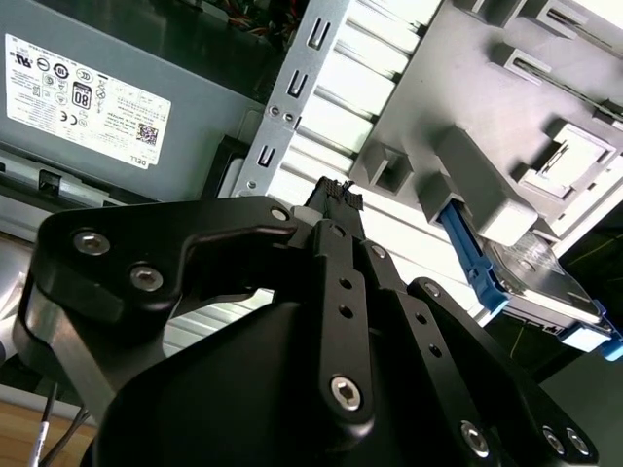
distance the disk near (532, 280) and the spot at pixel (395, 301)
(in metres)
approx. 0.225 meters
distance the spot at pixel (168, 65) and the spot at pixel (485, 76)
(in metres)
approx. 0.259 meters
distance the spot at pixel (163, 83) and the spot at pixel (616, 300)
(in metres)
approx. 1.876 meters
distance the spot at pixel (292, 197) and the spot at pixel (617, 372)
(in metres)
approx. 1.731 meters
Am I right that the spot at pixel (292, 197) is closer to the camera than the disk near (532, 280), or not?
nope
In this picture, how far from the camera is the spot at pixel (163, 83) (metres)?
approx. 0.184 meters
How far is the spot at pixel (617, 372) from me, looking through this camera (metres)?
approx. 1.483 meters
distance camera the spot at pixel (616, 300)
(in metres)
approx. 1.507 meters
